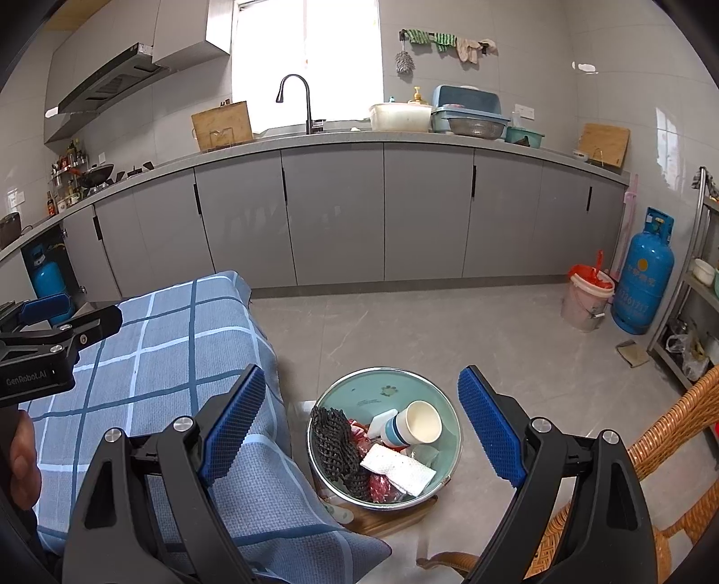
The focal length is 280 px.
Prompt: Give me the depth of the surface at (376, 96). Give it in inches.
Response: 54.2

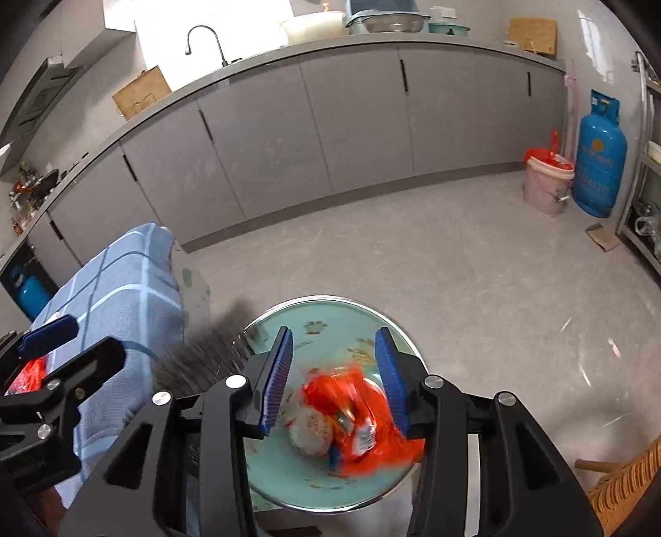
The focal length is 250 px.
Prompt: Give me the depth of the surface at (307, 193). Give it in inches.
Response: 44.5

